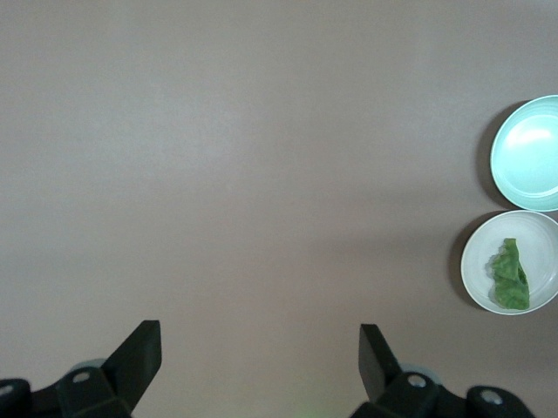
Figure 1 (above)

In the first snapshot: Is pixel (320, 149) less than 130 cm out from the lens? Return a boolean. true
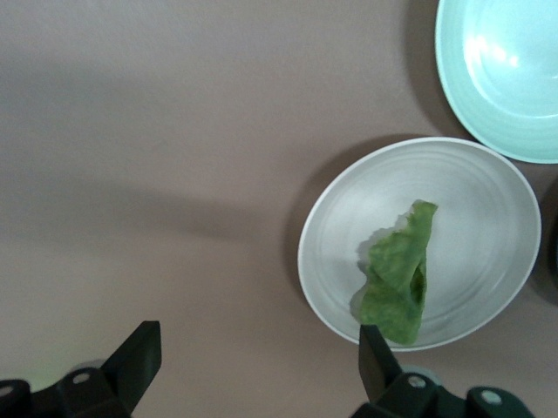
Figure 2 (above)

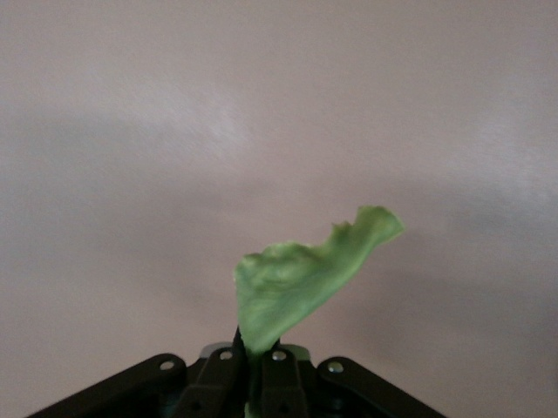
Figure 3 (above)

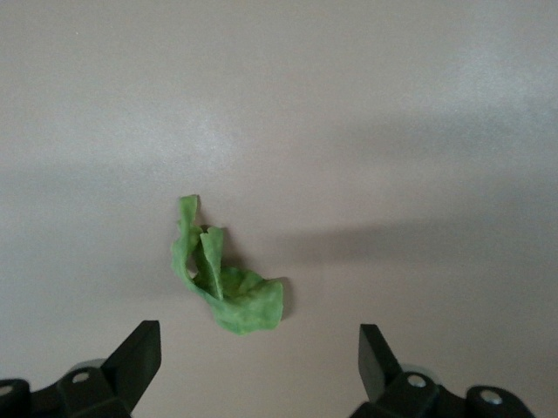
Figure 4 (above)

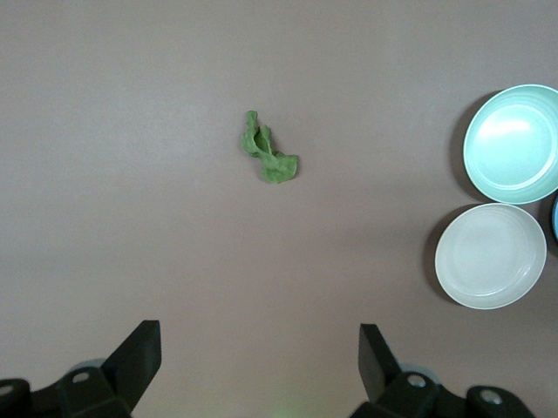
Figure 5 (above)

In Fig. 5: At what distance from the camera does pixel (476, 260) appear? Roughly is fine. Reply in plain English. Seen from the camera, pixel (476, 260) lies at a depth of 62 cm.
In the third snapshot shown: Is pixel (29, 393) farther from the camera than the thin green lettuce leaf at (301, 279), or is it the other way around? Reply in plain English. In terms of distance to the camera, between pixel (29, 393) and the thin green lettuce leaf at (301, 279) the larger belongs to pixel (29, 393).
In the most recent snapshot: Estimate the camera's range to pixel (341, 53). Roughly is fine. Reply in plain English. The distance from the camera to pixel (341, 53) is 56 cm.
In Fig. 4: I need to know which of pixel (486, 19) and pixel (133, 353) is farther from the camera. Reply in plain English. Ranking pixel (486, 19) and pixel (133, 353) by depth, the farther comes out as pixel (486, 19).
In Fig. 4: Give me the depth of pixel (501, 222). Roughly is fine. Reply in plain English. The camera sees pixel (501, 222) at a depth of 27 cm.
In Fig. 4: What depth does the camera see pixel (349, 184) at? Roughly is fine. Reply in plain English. The camera is separated from pixel (349, 184) by 27 cm.
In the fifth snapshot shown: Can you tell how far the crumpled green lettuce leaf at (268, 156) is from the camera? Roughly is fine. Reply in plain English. The crumpled green lettuce leaf at (268, 156) appears at a camera distance of 55 cm.
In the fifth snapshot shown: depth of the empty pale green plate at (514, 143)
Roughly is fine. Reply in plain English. Measured from the camera, the empty pale green plate at (514, 143) is 58 cm away.
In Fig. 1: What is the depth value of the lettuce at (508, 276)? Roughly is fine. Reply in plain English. From the lens, the lettuce at (508, 276) is about 60 cm away.
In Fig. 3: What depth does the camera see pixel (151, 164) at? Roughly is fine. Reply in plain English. Pixel (151, 164) is at a depth of 29 cm.
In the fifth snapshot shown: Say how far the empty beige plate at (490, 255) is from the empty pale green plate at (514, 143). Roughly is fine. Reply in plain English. The vector from the empty beige plate at (490, 255) to the empty pale green plate at (514, 143) has a length of 20 cm.
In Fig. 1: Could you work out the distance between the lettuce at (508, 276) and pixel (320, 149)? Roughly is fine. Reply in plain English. Taking depth into account, the lettuce at (508, 276) and pixel (320, 149) are 41 cm apart.
